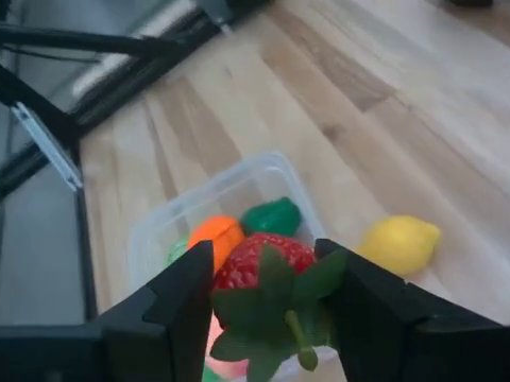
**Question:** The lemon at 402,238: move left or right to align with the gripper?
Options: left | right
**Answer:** left

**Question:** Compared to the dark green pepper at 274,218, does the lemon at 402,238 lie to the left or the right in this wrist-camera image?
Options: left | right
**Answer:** right

